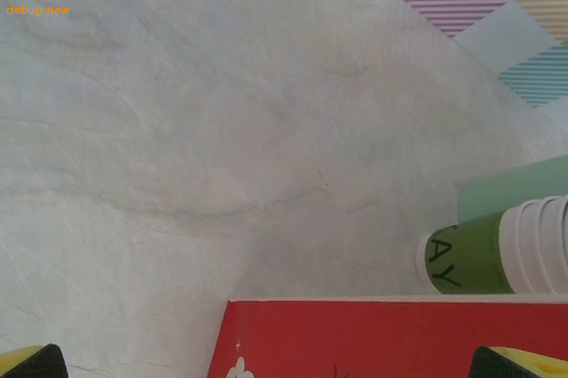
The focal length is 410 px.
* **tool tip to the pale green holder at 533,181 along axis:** 296 mm
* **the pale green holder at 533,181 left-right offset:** Right: 258 mm
